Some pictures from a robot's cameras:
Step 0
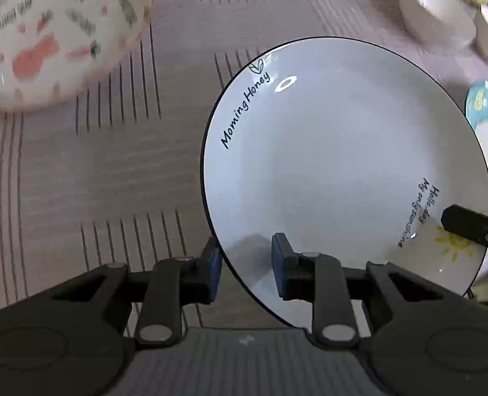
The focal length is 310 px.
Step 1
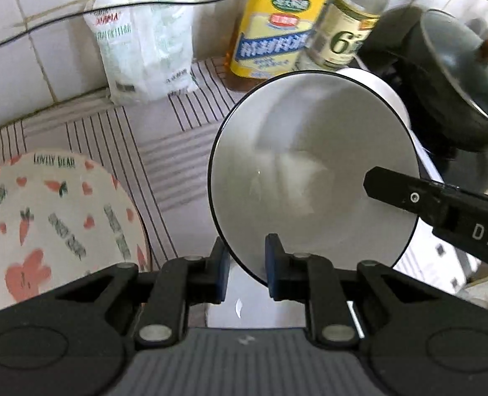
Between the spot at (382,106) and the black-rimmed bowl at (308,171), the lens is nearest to the spot at (382,106).
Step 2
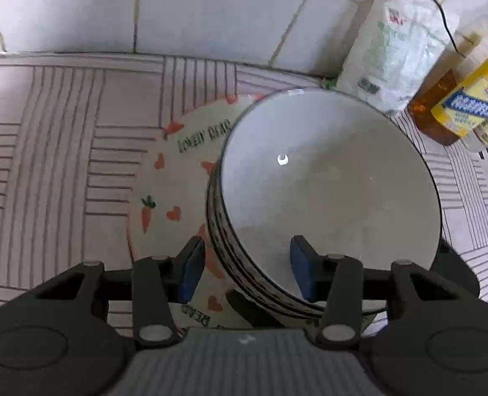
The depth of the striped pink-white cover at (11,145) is 20.2 cm.
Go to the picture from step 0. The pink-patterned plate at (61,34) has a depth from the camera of 24.4 cm.
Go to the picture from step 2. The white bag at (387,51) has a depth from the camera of 25.5 cm.
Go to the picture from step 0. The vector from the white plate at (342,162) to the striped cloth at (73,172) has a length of 20.0 cm.
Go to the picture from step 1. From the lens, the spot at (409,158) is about 15.7 cm away.
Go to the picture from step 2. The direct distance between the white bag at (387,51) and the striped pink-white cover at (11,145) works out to 34.9 cm.
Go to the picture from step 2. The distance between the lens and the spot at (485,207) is 36.8 cm.
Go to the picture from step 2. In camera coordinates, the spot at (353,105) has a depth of 16.9 cm.
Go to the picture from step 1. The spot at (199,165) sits 33.4 cm from the camera.
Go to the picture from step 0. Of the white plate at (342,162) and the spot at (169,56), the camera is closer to the white plate at (342,162).
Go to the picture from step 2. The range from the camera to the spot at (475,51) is 28.1 cm.
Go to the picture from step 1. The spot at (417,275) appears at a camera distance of 34.8 cm.
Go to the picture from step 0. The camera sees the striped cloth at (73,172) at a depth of 22.0 cm.
